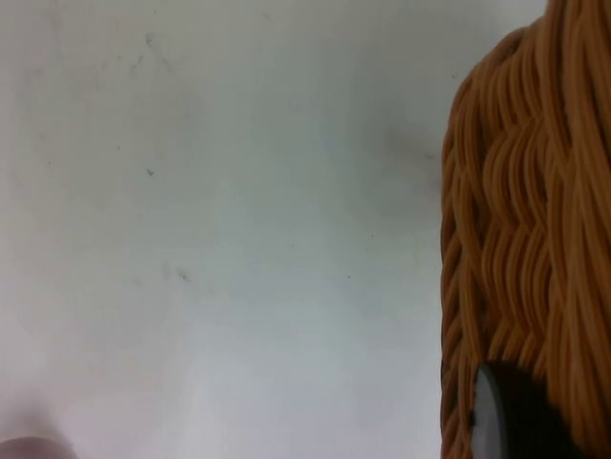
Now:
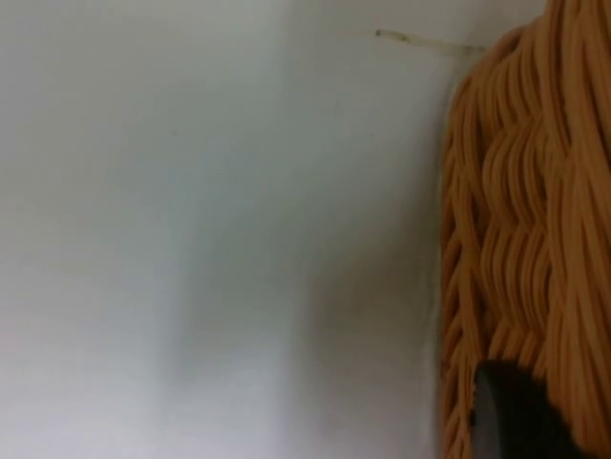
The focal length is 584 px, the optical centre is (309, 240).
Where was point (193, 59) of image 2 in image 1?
out of view
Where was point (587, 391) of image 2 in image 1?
on the gripper
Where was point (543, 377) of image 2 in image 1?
on the gripper
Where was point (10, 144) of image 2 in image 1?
out of view
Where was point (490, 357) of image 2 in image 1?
on the gripper
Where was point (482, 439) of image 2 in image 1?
on the gripper
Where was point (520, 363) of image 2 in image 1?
on the gripper
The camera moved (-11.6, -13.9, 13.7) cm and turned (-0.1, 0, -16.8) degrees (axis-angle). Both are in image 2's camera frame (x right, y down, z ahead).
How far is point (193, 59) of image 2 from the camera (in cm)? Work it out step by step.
In image 1: out of view, so can't triangulate
Depth by eye ≈ 12.8 cm
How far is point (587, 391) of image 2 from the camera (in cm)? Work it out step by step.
In image 1: it moves with the camera, so can't triangulate
Depth by eye ≈ 8.3 cm
